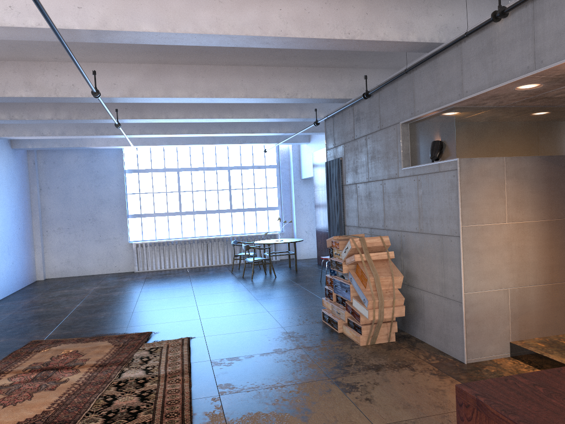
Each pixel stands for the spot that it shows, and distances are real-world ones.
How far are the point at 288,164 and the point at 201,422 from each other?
12.0m

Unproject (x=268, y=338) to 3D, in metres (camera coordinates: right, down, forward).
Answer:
(-0.45, 1.53, 6.48)

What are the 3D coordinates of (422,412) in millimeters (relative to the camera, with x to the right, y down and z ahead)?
(985, 1558, 4020)

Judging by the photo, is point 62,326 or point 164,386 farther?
point 62,326

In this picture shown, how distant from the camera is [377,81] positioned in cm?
829

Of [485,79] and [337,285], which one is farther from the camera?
[337,285]

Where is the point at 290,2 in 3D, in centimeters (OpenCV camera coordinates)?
(-13, -225, 499)

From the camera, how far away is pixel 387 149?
663 cm

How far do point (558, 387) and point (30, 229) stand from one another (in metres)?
14.0

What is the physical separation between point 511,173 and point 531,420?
12.9ft

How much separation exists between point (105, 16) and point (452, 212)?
3926 millimetres

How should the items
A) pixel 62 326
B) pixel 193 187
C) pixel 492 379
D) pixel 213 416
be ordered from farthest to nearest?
pixel 193 187 > pixel 62 326 > pixel 213 416 > pixel 492 379

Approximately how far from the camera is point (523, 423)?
5.61ft

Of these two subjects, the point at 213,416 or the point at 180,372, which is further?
the point at 180,372

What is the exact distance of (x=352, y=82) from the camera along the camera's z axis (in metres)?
8.19

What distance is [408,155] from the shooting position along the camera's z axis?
20.5ft

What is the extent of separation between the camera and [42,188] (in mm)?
13692

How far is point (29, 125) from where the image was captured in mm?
10366

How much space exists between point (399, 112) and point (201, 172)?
9719mm

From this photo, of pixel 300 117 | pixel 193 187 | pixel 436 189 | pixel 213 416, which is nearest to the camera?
pixel 213 416

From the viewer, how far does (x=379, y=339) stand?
19.6 feet

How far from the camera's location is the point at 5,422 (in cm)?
418

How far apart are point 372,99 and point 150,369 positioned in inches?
182
